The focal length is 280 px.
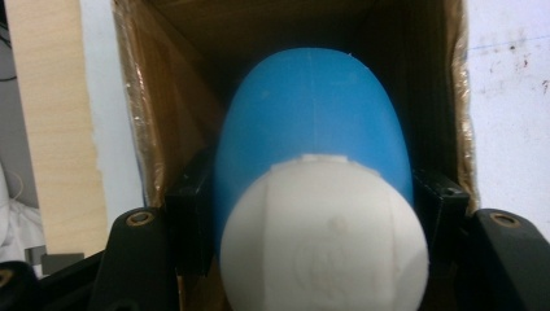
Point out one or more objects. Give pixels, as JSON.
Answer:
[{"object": "white cap", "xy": [324, 239]}, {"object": "blue bottle", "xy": [311, 122]}]

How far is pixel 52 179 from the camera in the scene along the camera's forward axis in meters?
0.281

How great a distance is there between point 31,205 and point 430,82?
4.322 ft

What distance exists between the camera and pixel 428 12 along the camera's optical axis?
0.291 ft

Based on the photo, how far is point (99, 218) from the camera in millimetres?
277

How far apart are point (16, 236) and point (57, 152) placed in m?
1.006

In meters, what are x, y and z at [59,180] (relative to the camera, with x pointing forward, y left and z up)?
(0.280, 0.217, -0.025)

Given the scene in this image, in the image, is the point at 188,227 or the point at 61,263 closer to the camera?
the point at 188,227

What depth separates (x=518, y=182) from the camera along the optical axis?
0.780ft

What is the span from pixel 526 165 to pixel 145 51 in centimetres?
29.6

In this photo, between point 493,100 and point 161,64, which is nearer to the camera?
point 161,64

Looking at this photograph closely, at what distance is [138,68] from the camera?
0.086 metres

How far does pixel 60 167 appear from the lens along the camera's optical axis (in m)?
0.279

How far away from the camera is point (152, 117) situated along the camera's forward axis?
3.16 inches

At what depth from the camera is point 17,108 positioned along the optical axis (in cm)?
101.1

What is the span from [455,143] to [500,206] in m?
0.215

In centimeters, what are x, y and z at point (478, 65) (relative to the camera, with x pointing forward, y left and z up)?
(23.5, -17.1, 7.6)

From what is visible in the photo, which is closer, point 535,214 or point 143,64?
point 143,64
